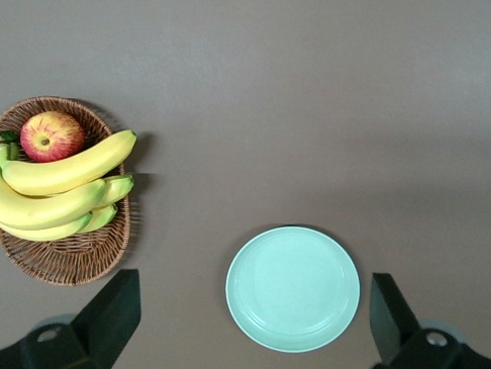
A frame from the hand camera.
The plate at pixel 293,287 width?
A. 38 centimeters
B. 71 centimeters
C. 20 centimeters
C
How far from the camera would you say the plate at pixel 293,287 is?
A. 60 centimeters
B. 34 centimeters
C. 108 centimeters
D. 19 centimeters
A
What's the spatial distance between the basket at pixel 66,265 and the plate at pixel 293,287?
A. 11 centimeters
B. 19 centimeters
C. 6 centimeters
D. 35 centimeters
D
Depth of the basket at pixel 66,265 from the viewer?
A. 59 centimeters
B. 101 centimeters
A
